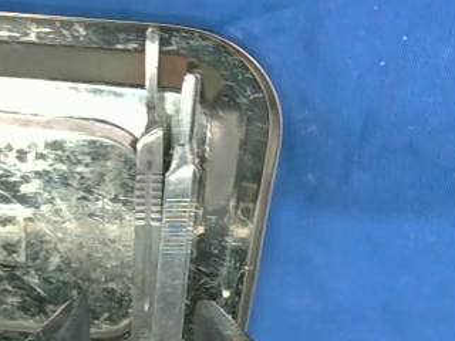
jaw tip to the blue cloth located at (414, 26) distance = 12cm.
